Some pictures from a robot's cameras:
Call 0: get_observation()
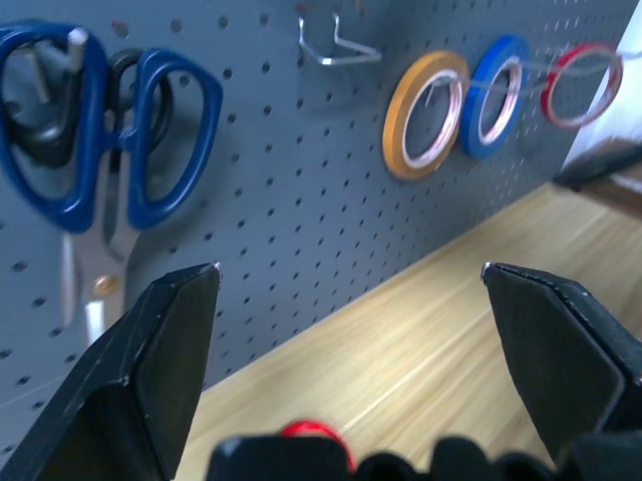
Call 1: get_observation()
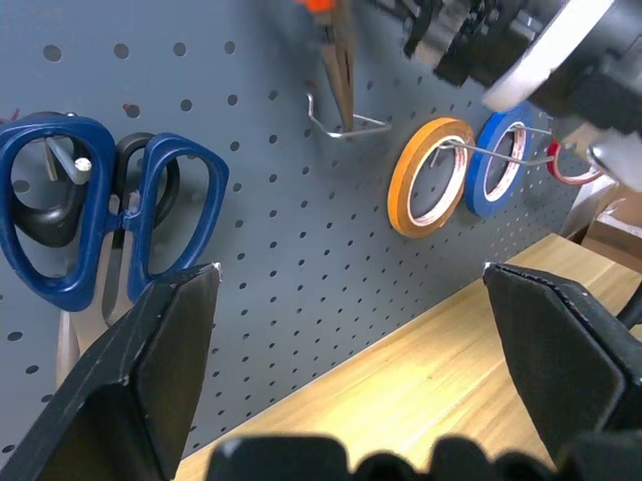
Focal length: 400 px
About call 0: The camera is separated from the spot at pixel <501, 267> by 102 mm.
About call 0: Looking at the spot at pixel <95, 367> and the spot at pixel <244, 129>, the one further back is the spot at pixel <244, 129>.
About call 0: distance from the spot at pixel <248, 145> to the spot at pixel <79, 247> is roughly 109 mm
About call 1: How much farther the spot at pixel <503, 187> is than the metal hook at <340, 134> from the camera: 175 mm.
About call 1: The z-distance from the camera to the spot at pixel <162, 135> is 154 mm.
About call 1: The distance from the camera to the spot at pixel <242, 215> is 236 mm.
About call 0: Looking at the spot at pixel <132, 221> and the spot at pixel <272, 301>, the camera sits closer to the spot at pixel <132, 221>.
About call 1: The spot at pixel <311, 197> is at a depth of 264 mm.
